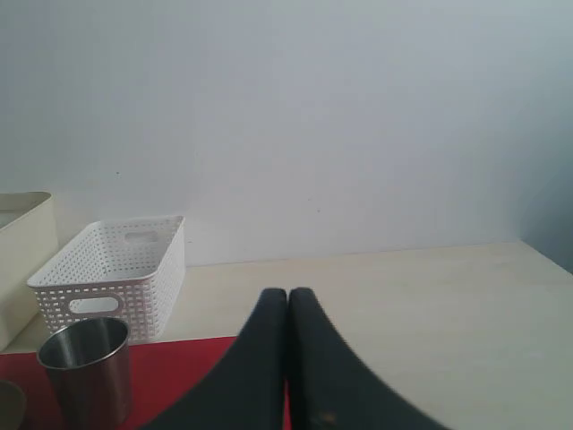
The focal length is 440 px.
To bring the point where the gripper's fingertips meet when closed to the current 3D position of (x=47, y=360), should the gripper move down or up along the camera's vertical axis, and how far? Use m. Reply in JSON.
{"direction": "down", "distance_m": 0.111}

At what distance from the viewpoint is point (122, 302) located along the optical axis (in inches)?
19.79

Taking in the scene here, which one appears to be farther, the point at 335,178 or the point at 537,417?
the point at 335,178

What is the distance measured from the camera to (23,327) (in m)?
0.56

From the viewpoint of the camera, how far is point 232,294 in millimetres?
615

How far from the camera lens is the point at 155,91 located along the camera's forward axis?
63.0cm

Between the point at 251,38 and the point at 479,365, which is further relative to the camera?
the point at 251,38

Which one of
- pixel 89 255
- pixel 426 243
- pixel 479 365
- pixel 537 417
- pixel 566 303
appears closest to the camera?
pixel 537 417

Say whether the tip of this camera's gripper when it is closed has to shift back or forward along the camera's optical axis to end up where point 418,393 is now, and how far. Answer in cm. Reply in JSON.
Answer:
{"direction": "forward", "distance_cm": 30.4}

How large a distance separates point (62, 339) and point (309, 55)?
458 millimetres

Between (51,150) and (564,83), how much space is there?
29.77 inches

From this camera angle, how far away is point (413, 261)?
68.6cm

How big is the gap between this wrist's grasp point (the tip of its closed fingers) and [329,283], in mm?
525

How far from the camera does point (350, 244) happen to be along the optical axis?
719 millimetres

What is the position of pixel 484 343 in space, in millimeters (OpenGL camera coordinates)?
(221, -161, -490)

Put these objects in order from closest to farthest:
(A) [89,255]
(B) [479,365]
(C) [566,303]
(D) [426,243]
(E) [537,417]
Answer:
1. (E) [537,417]
2. (B) [479,365]
3. (C) [566,303]
4. (A) [89,255]
5. (D) [426,243]

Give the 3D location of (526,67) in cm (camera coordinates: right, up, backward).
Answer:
(34.7, 18.6, -63.8)

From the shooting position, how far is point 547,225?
0.72m

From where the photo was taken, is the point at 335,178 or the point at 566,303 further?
the point at 335,178

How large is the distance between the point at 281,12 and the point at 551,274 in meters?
0.52

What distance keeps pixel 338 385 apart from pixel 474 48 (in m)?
0.66

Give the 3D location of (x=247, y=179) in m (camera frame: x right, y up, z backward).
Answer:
(-0.057, 0.027, -0.677)

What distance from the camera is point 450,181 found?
691mm

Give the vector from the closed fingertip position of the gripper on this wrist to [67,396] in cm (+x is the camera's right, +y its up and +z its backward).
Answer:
(-18.1, -13.4, -25.2)

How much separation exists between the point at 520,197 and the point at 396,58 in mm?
303

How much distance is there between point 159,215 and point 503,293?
0.51 m

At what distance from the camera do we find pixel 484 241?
730mm
